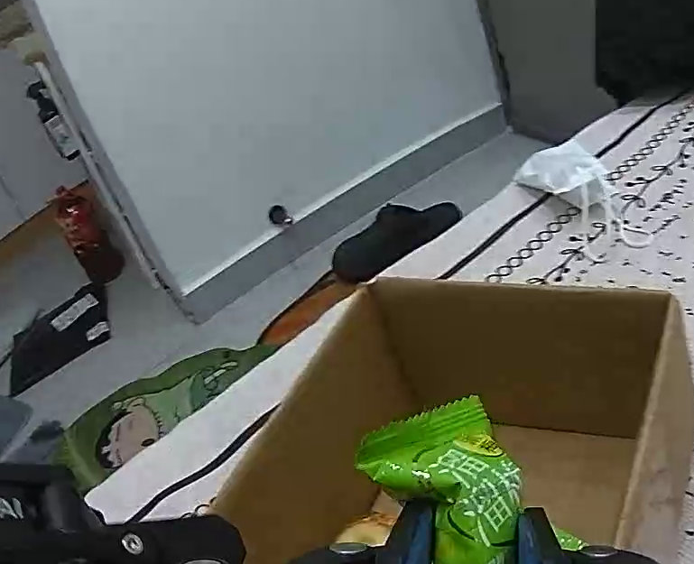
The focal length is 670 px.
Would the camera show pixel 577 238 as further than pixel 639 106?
No

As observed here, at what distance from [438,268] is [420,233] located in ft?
2.81

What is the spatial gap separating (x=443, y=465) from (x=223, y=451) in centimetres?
30.6

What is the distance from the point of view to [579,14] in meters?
1.26

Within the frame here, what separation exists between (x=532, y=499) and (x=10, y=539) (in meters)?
0.24

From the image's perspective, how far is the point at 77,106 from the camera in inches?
47.43

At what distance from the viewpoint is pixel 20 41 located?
1445mm

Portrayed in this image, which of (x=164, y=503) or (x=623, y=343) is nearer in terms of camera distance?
(x=623, y=343)

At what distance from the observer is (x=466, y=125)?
5.283ft

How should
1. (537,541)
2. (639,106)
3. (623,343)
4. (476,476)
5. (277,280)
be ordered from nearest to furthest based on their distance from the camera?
(537,541) → (476,476) → (623,343) → (639,106) → (277,280)

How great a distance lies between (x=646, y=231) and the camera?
16.69 inches

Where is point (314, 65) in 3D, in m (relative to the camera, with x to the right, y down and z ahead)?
(-0.080, -0.457, 1.380)

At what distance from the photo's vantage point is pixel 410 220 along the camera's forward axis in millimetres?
1337

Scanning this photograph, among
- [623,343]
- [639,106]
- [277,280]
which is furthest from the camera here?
[277,280]

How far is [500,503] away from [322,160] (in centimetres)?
138.0

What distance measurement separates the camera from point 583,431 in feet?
1.02

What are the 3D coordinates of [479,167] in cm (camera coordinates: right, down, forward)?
(30.5, -27.3, 155.3)

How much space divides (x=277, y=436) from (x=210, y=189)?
3.769 feet

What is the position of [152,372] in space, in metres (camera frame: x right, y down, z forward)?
(-0.408, 0.176, 1.351)

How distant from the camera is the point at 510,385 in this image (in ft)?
1.06

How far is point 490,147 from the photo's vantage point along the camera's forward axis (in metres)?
1.62

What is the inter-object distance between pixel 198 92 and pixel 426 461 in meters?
1.26

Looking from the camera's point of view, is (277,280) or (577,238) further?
(277,280)
